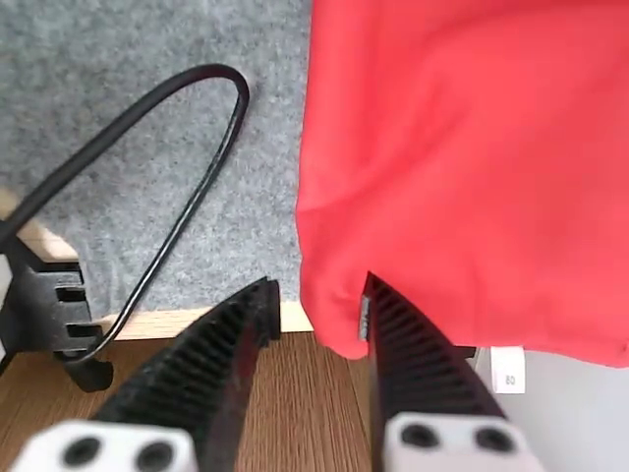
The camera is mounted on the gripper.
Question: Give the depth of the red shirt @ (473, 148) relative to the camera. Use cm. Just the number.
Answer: 14.9

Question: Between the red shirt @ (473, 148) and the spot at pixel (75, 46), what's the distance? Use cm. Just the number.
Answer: 12.6

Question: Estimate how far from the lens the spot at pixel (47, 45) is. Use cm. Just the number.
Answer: 12.9

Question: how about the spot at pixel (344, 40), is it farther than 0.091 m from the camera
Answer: Yes.

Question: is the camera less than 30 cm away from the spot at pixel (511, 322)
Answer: Yes.

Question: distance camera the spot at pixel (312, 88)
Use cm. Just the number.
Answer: 13.6

